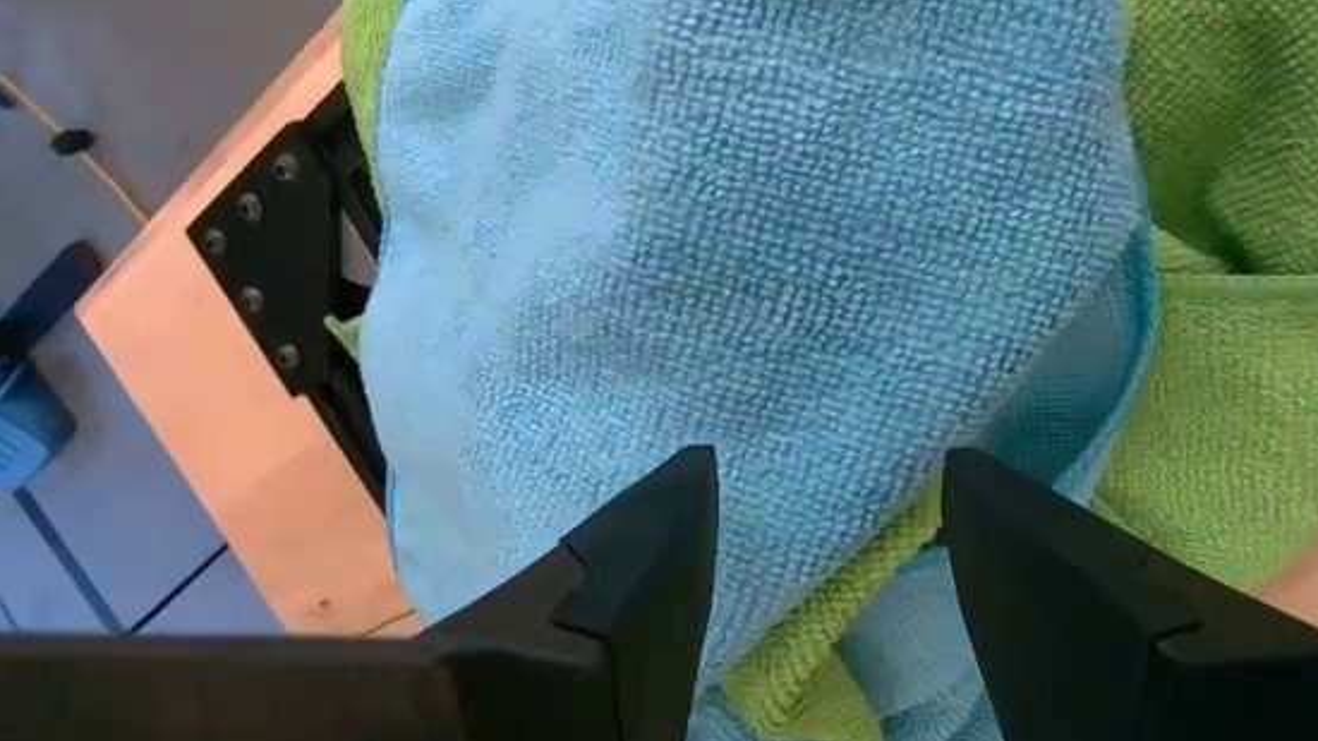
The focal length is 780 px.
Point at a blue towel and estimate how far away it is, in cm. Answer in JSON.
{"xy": [768, 241], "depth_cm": 10.8}
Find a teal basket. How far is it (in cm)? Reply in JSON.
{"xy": [37, 428], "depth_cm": 176.7}
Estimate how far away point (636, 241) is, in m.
0.11
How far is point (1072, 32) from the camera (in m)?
0.10
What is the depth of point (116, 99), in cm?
147.3
